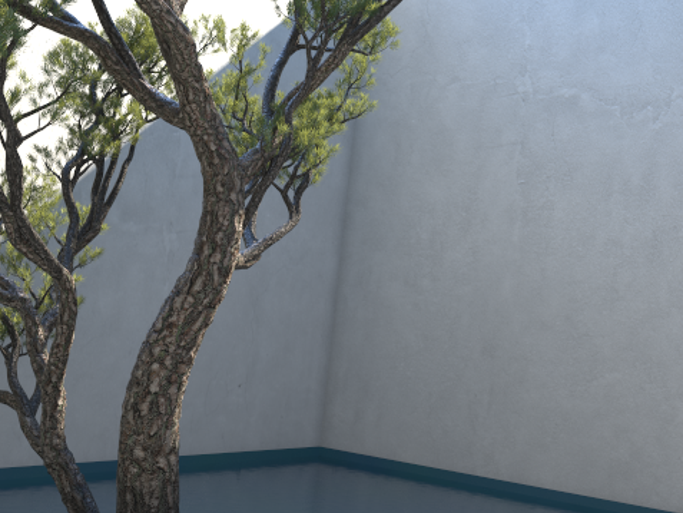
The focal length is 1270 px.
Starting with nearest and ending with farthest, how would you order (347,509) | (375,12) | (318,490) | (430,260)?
1. (375,12)
2. (347,509)
3. (318,490)
4. (430,260)

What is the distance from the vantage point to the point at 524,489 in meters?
6.20

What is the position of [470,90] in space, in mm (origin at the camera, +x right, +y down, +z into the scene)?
(674, -866, 6589)

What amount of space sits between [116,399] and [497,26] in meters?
2.67

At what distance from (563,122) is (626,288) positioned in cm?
91

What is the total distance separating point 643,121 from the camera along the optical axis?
5.98 metres

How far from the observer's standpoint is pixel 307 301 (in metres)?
6.81

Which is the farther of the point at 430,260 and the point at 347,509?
the point at 430,260

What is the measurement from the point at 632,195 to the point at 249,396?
2.17 meters

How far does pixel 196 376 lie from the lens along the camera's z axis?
244 inches

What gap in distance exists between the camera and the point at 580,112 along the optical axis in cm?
619

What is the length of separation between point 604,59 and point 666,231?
925mm

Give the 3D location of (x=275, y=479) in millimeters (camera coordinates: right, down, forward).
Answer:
(-303, 1039, 5981)

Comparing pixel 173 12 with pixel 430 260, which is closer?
pixel 173 12

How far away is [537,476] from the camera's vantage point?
20.2 ft

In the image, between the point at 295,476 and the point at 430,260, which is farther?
the point at 430,260

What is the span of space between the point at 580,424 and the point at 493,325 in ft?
2.26

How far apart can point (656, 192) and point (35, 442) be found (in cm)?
318

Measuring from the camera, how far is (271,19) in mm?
6428

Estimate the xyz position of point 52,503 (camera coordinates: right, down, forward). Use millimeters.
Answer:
(-1078, 927, 4896)

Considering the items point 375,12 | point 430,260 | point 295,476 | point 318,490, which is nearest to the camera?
point 375,12

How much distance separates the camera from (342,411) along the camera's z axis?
6.91 meters

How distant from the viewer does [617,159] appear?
19.8 feet
